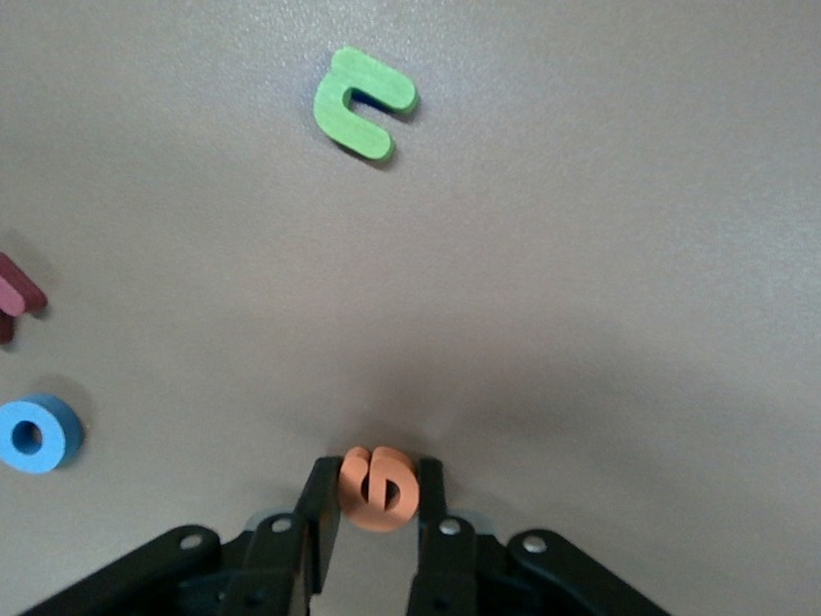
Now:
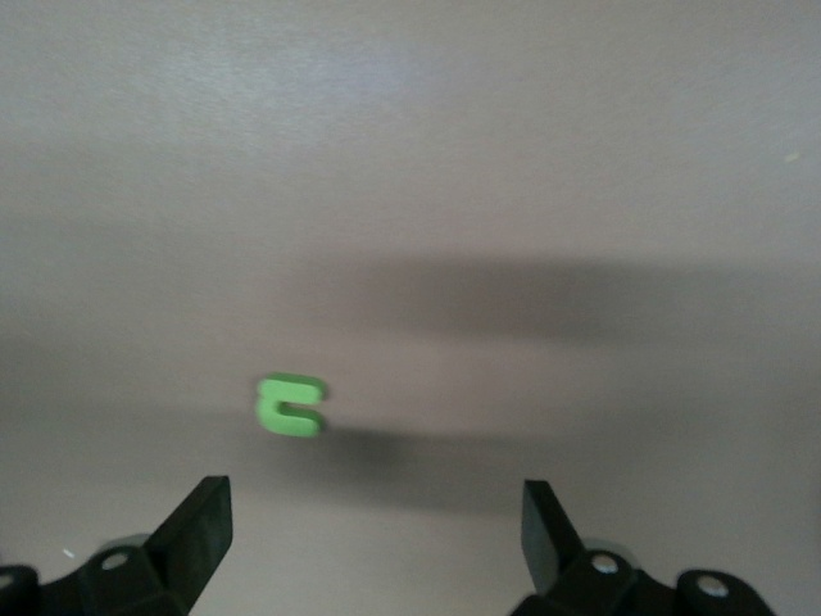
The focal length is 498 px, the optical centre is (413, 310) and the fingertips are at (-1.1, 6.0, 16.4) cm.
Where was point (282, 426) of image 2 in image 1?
[342, 127]
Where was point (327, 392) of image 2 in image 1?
[420, 99]
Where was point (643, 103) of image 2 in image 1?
out of view
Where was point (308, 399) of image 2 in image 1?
[393, 100]
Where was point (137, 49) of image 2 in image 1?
out of view
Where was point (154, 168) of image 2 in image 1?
out of view
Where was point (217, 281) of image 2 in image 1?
out of view
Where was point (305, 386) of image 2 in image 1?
[398, 78]
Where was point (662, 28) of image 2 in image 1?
out of view
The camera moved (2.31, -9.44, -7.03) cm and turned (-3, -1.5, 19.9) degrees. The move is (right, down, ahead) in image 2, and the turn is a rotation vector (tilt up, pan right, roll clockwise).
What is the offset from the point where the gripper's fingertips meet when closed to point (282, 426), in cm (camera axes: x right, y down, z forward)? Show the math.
In image 1: (342, 127)
Lens distortion: small
Without the rotation = (342, 127) rotated by (3, 1.5, -19.9) degrees = (290, 132)
Disparity in y = 132 - 426 = -294 px
Pixels from centre = 132 - 310 = -178 px
Depth = (focal length · move down - pixels from centre · move ahead) / disparity = (498 · (-9.44) - (-178) · (-7.03)) / (-294) = (-4701.12 - 1251.34) / (-294) = -5952.46 / (-294) = 20.2 cm
Right of the camera = (x - centre x) · depth / focal length = (282 - 413) · 20.2 / 498 = -5.3 cm
Down from the camera = (y - centre y) · depth / focal length = (426 - 310) · 20.2 / 498 = 4.7 cm
From the fingertips = (right, down, depth) - fingertips = (-5.3, 4.7, 20.2) - (-1.1, 6.0, 16.4) = (-4.2, -1.3, 3.8) cm
Would the fingertips close on that exact spot? no
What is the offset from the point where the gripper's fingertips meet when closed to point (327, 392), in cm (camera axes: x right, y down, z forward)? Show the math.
In image 1: (420, 99)
Lens distortion: small
Without the rotation = (420, 99) rotated by (3, 1.5, -19.9) degrees = (355, 77)
Disparity in y = 77 - 392 = -315 px
Pixels from centre = 77 - 310 = -233 px
Depth = (focal length · move down - pixels from centre · move ahead) / disparity = (498 · (-9.44) - (-233) · (-7.03)) / (-315) = (-4701.12 - 1637.99) / (-315) = -6339.11 / (-315) = 20.1 cm
Right of the camera = (x - centre x) · depth / focal length = (327 - 413) · 20.1 / 498 = -3.5 cm
Down from the camera = (y - centre y) · depth / focal length = (392 - 310) · 20.1 / 498 = 3.3 cm
From the fingertips = (right, down, depth) - fingertips = (-3.5, 3.3, 20.1) - (-1.1, 6.0, 16.4) = (-2.4, -2.7, 3.7) cm
Would the fingertips close on that exact spot? no
